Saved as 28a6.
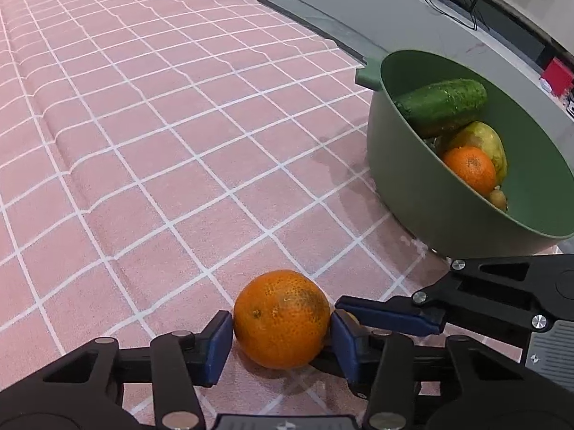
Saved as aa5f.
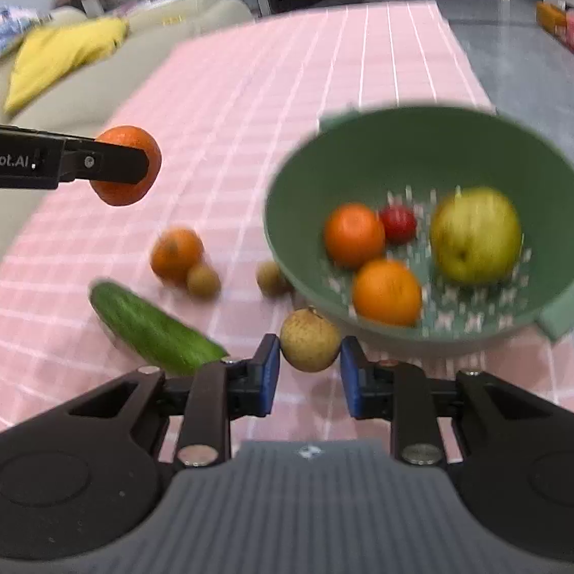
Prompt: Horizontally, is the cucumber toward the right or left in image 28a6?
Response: Right.

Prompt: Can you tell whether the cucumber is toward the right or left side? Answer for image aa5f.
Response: Left.

